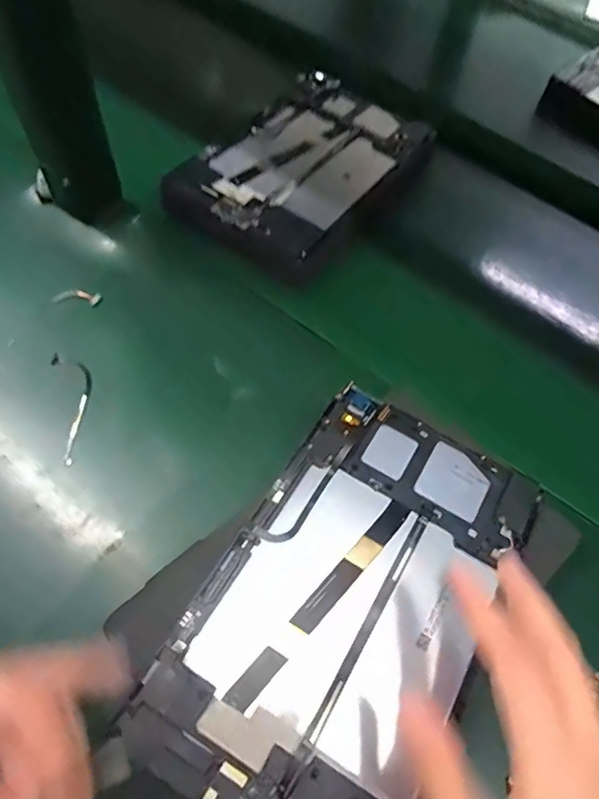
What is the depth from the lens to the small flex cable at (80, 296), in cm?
41.5
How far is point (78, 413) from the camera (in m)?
0.365
